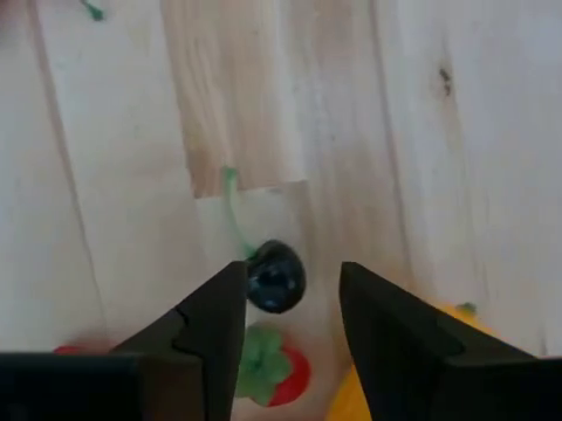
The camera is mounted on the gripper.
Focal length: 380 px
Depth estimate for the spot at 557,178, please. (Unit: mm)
154 millimeters.

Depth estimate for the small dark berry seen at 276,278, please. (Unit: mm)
130 millimeters.

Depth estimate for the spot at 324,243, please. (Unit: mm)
148 millimeters.

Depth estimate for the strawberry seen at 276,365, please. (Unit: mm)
136 millimeters.

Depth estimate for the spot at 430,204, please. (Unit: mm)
150 millimeters.

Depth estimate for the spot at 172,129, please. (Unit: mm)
139 millimeters.

